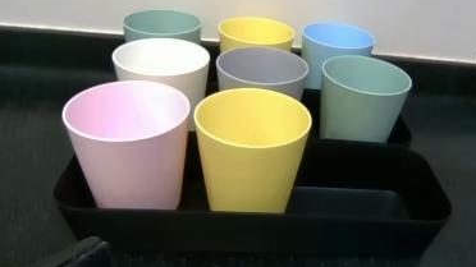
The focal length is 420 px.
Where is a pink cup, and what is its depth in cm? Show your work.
Pixel: (127, 115)
Edges: (123, 208), (126, 80)
Apparent span = √((126 − 123)² + (208 − 80)²) = 128 px
Actual span ≈ 8.7 cm
Depth = focal length × actual span / apparent span = 420 × 8.7 / 128 = 28.5 cm
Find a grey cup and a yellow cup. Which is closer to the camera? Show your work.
Grey cup: at (252, 67), depth ≈ 36.8 cm
Yellow cup: at (252, 122), depth ≈ 29.3 cm
Comparison: 29.3 < 36.8
Answer: yellow cup
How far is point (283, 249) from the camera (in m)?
0.284
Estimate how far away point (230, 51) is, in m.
0.355
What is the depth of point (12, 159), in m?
0.347
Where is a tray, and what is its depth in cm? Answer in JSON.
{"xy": [369, 205], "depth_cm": 34.1}
